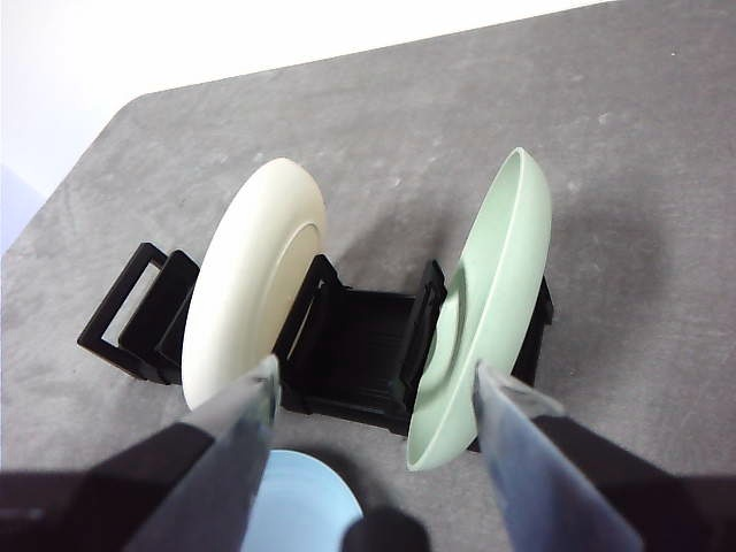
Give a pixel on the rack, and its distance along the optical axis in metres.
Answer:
(344,344), 0.451 metres

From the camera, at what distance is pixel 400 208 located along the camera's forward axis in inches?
20.80

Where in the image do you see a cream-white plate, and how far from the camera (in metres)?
[248, 292], 0.311 metres

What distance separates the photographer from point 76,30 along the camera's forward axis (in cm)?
87.3

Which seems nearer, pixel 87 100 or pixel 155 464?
pixel 155 464

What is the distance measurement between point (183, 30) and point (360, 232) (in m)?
0.519

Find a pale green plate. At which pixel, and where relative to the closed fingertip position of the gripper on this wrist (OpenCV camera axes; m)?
[489,309], offset (0.047, -0.011, 0.085)

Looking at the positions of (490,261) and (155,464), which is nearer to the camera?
(155,464)

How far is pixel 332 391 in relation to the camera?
0.425 meters

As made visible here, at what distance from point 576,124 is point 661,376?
262 mm

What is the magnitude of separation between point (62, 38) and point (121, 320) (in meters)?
0.610

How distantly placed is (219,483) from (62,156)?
4.273 ft

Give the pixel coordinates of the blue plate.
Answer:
[300, 506]

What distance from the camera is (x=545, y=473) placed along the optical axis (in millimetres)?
91

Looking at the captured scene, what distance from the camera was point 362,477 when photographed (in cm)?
38.2

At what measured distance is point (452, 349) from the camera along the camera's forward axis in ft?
1.308

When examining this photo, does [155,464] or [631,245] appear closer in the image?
[155,464]

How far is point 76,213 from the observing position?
792 mm

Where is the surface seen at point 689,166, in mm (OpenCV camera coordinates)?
(253, -88, 422)

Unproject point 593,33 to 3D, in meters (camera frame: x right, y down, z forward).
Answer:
(0.234, -0.260, 0.562)

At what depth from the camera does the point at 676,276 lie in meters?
0.374
